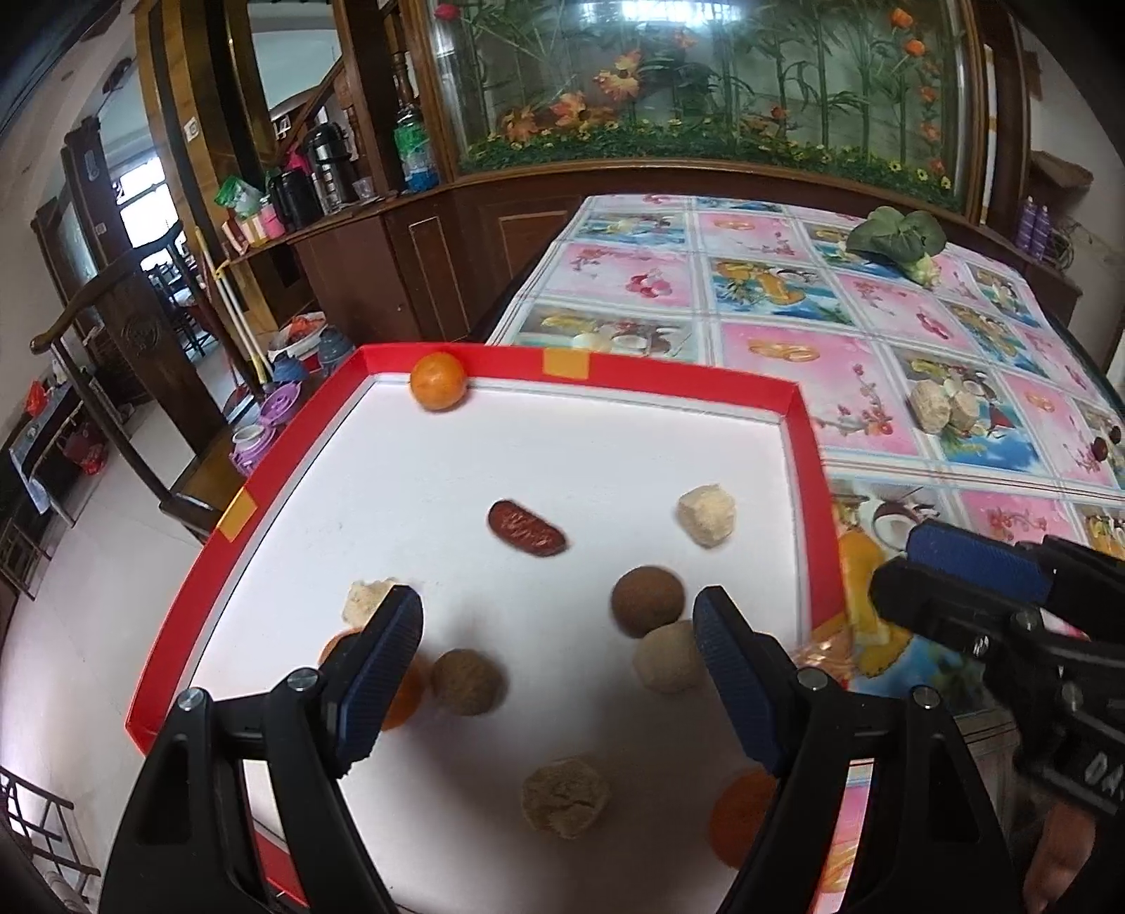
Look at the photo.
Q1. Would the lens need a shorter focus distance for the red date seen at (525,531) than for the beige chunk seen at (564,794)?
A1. no

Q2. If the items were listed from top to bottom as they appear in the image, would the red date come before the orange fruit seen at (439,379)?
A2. no

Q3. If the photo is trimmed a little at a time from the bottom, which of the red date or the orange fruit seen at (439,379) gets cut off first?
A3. the red date

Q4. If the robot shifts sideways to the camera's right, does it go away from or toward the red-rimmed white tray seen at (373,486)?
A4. away from

